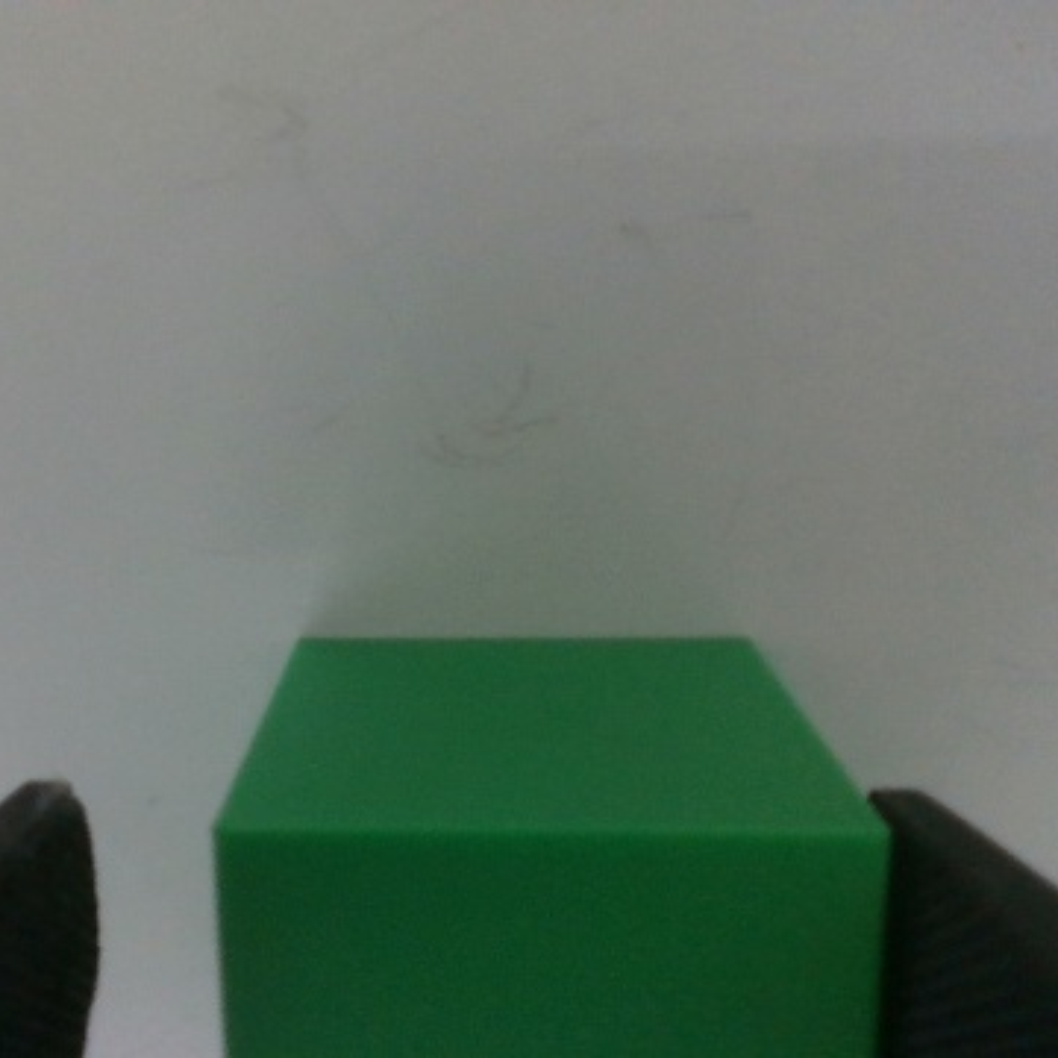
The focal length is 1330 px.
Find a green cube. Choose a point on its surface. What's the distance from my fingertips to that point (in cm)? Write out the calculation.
Where the fingertips would meet: at (470, 881), depth: about 11.9 cm
Green cube: at (551, 836), depth: about 10.1 cm
Forward = object depth - fingertip depth = 10.1 - 11.9 = -1.8 cm
Right of the fingertips: about 0.5 cm
Down from the fingertips: about -0.8 cm
Total distance = sqrt(forward^2 + right^2 + down^2) = sqrt((-1.8)^2 + 0.5^2 + (-0.8)^2) = 2.0 cm
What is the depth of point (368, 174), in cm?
14.6
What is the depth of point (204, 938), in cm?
16.4
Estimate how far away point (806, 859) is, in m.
0.101
